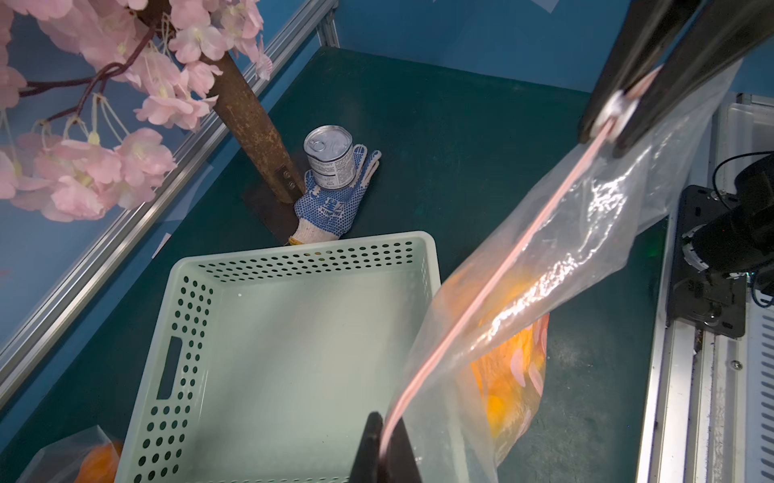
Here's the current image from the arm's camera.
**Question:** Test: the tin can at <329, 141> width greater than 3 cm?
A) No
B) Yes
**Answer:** B

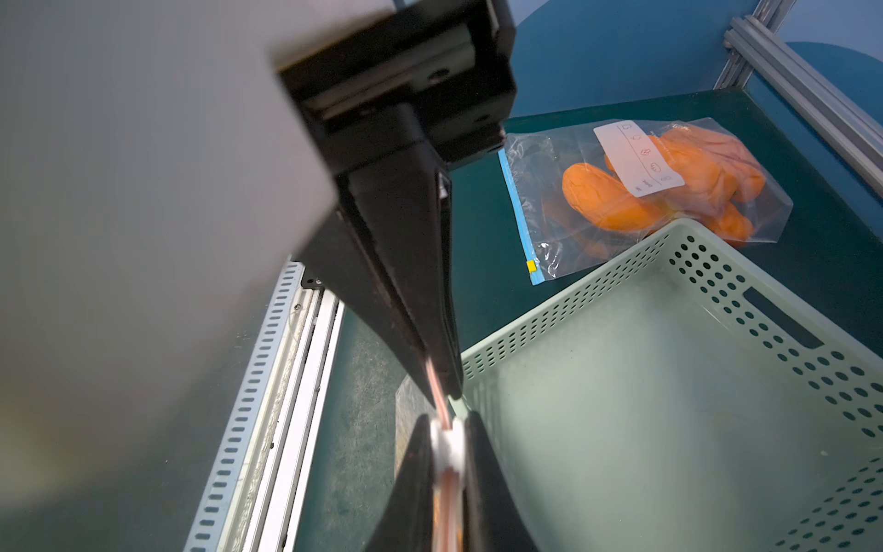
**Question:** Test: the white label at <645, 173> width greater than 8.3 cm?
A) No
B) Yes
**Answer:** A

